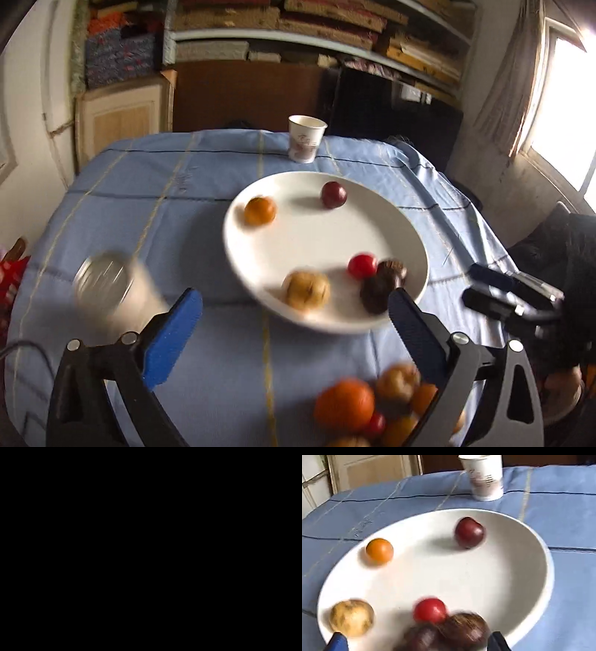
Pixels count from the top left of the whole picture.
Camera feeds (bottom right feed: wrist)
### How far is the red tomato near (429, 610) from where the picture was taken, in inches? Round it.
9 inches

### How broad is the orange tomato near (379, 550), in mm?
34 millimetres

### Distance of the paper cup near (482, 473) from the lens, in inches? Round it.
15 inches

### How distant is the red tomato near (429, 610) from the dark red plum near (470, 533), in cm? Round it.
12 centimetres

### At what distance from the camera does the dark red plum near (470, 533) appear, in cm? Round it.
30 centimetres

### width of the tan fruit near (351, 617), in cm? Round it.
5 centimetres

